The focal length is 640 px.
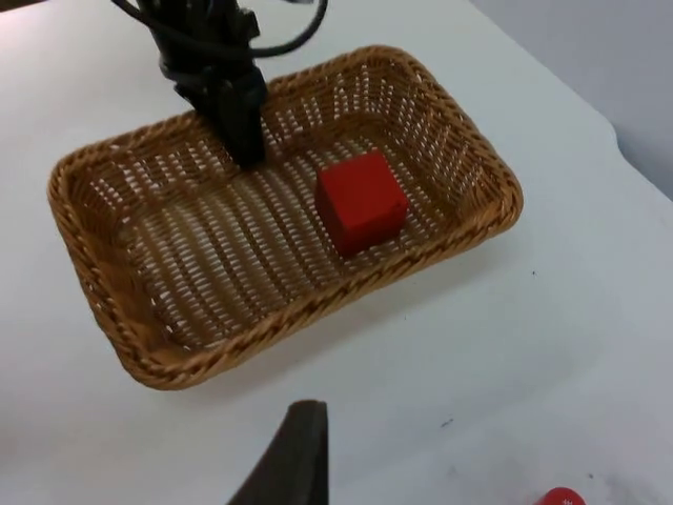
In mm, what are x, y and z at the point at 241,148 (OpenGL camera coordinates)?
(-77, 100, -527)

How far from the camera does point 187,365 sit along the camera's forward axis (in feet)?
1.304

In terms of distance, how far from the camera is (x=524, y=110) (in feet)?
2.388

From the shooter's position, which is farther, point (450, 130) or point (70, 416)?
point (450, 130)

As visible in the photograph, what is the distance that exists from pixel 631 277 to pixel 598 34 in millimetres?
274

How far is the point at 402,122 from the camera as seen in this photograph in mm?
612

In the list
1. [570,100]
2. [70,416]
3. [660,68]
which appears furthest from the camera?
[570,100]

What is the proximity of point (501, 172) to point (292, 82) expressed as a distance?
0.656 feet

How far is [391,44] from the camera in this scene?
77.2cm

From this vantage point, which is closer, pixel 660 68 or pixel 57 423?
pixel 57 423

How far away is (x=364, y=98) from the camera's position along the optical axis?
622 millimetres

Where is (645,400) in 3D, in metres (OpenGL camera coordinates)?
(0.257, -0.108, -0.537)

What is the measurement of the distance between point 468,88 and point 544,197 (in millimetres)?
169

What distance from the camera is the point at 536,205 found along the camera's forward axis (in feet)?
2.129

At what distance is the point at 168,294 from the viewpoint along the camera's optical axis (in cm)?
53.0

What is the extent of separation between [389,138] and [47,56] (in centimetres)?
38.6

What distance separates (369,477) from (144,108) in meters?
0.437

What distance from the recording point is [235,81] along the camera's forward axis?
457 millimetres

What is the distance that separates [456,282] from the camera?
58.6cm

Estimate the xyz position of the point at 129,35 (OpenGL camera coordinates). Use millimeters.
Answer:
(-233, 267, -735)

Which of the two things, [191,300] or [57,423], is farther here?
[191,300]

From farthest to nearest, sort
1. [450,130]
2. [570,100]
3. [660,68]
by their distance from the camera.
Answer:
[570,100], [660,68], [450,130]

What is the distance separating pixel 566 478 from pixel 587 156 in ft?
1.181
